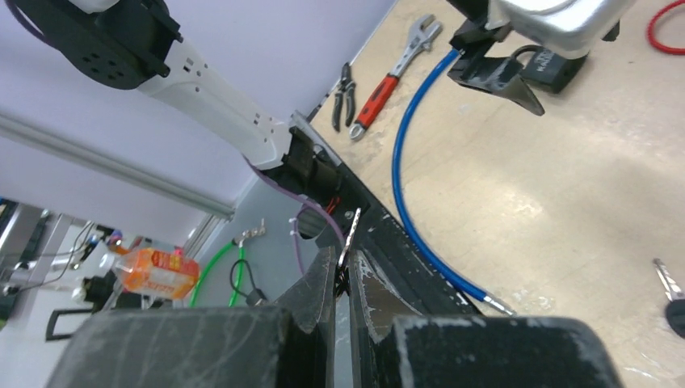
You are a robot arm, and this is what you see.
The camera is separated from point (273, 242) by 0.696 meters.
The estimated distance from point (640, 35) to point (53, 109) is 0.885 meters.
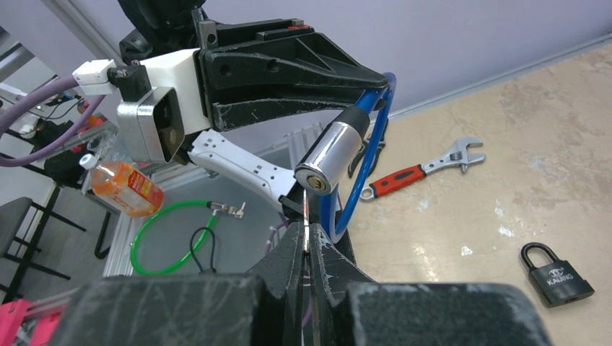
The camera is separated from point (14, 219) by 1.816 meters.
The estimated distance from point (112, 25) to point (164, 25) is 0.386 meters.
